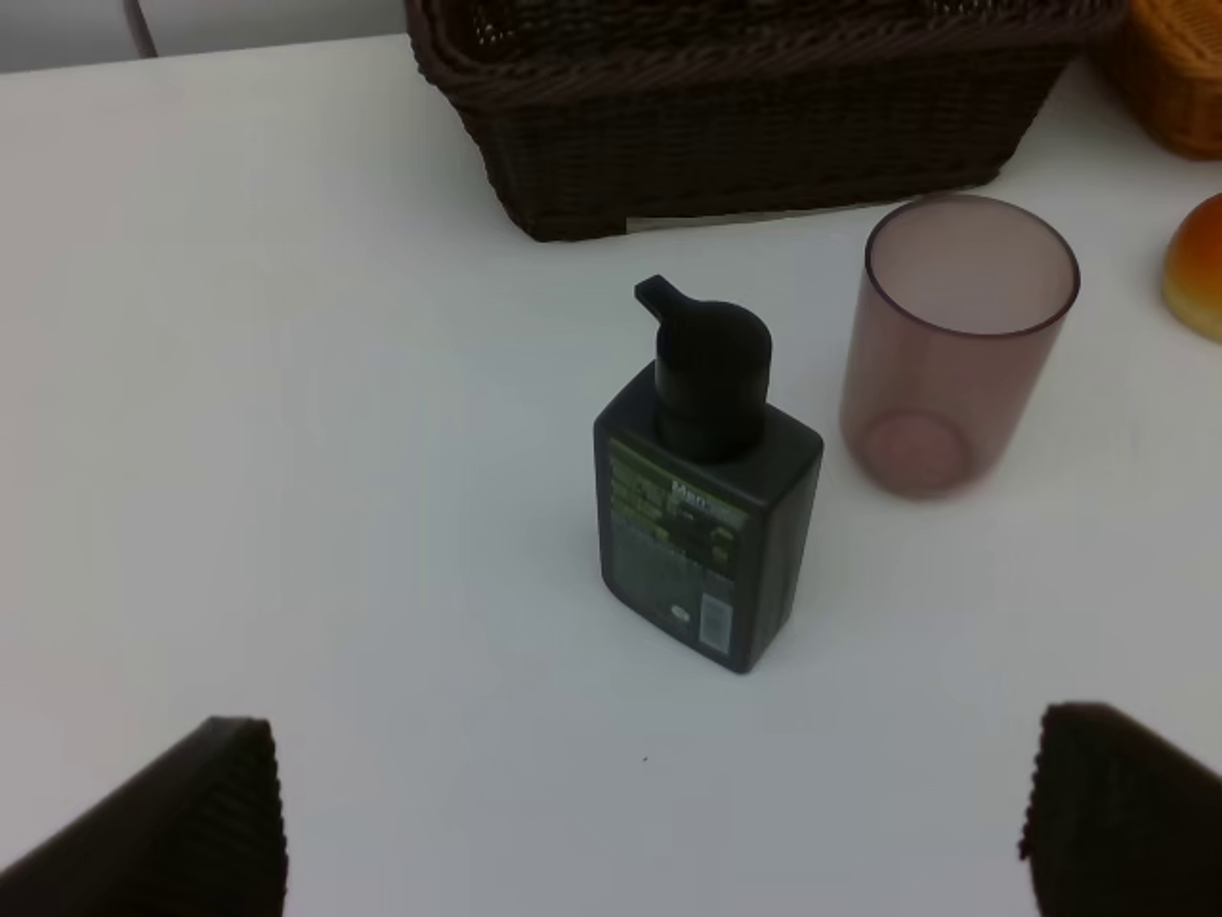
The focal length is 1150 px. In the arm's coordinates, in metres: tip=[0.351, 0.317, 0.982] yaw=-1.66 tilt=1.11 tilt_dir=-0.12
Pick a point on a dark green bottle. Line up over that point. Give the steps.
Dark green bottle: pixel (705, 499)
Going straight down, the gripper lands: below the image
Offset right in the image ≈ 0.030 m
Offset up in the image ≈ 0.149 m
Image right, in the arm's axes = (cos(yaw), sin(yaw)) = (cos(-1.66), sin(-1.66)) = (-0.089, -0.996)
Image up, in the arm's axes = (-sin(yaw), cos(yaw)) = (0.996, -0.089)
Move = offset right × image right + offset up × image up = 0.030 × (-0.089, -0.996) + 0.149 × (0.996, -0.089) = (0.146, -0.043) m
Goal = tip + move = (0.351, 0.317) + (0.146, -0.043) = (0.497, 0.274) m
Length of the move = √(0.146² + (-0.043)²) = 0.152 m
Lined up before the move (within 0.02 m)? 0.152 ≥ 0.02, so no
